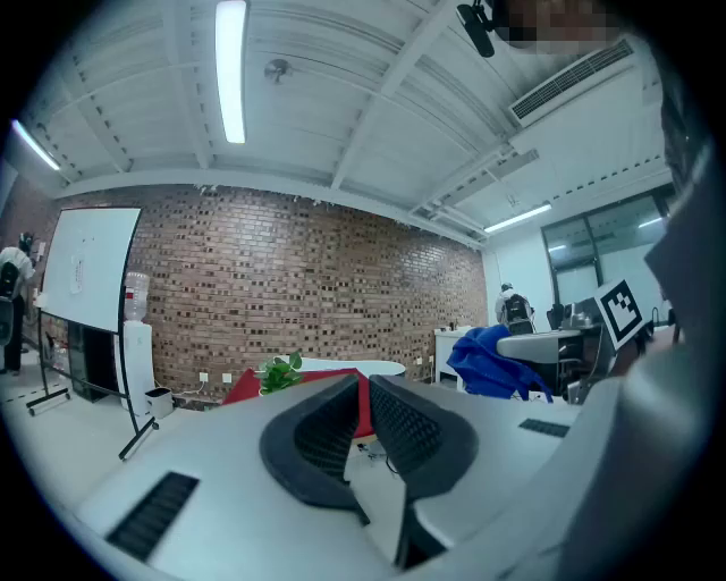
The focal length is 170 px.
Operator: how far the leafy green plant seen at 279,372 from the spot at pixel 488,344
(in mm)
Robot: 608 millimetres
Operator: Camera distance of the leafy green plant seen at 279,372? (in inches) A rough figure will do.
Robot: 21 inches
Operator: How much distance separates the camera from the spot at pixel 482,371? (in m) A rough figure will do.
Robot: 0.19 metres
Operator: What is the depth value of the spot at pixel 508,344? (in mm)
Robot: 174 millimetres
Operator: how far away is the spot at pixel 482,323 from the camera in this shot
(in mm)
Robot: 3778 millimetres
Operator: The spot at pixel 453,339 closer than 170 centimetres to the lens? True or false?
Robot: false
